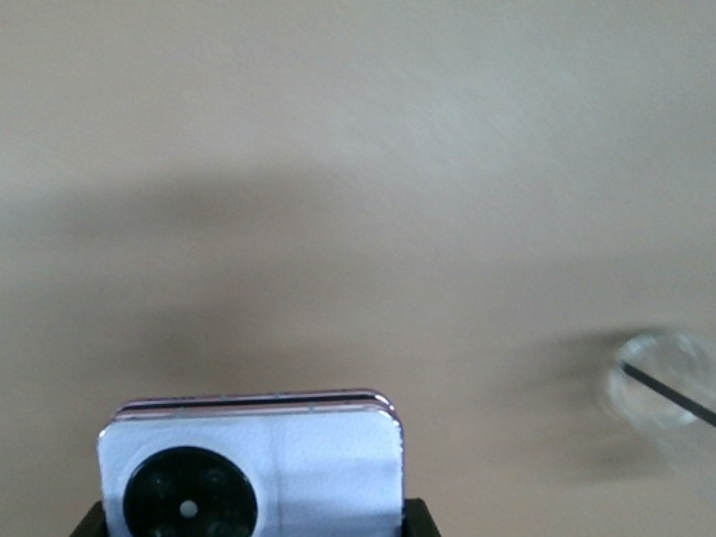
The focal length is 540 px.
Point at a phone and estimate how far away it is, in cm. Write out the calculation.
Location: (254, 507)
Edge pixels: (108, 521), (402, 519)
Apparent span = sqrt((402 - 108)**2 + (521 - 519)**2) = 294 px
Actual span ~ 7.1 cm
Depth = focal length * actual span / apparent span = 540 * 7.1 / 294 = 13.0 cm
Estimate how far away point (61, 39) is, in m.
0.287
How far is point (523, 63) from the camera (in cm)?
28.2
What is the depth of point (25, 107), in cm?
29.7
